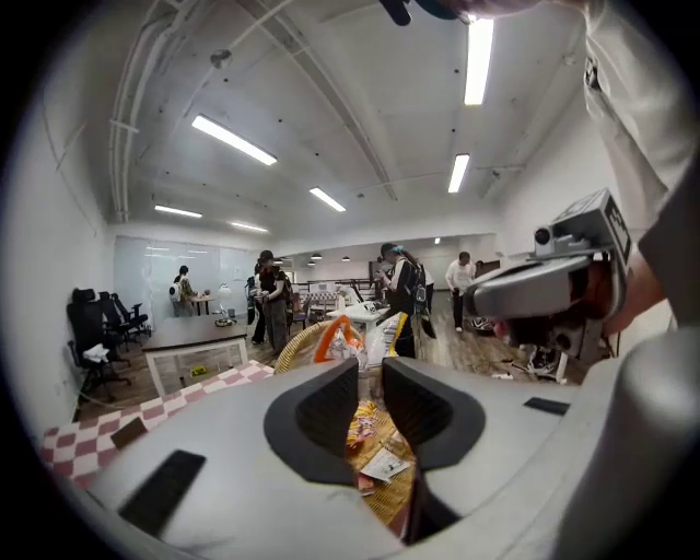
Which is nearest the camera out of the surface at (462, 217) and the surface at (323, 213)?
The surface at (462, 217).

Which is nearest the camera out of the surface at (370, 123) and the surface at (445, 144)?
The surface at (370, 123).

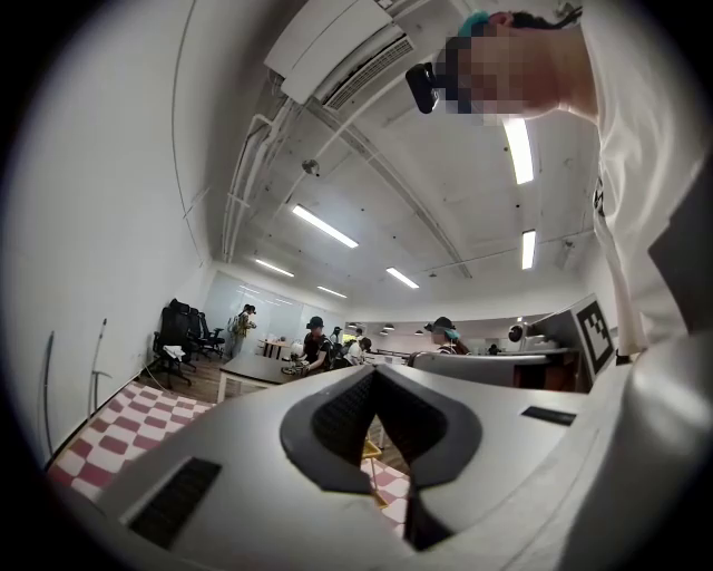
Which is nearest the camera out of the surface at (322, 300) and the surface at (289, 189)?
The surface at (289, 189).

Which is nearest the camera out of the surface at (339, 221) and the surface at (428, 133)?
The surface at (428, 133).

